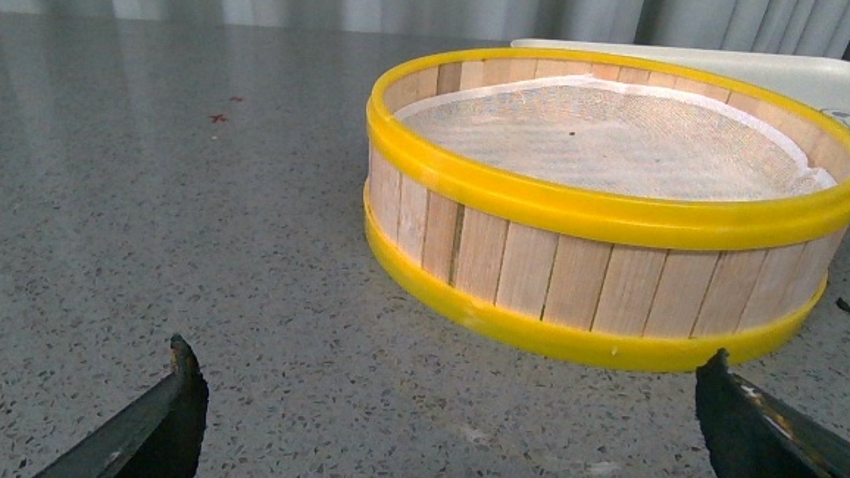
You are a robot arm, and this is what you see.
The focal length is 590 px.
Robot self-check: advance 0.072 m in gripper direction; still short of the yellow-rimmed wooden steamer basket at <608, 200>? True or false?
true

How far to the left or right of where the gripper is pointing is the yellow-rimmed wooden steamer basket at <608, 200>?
0.059 m right

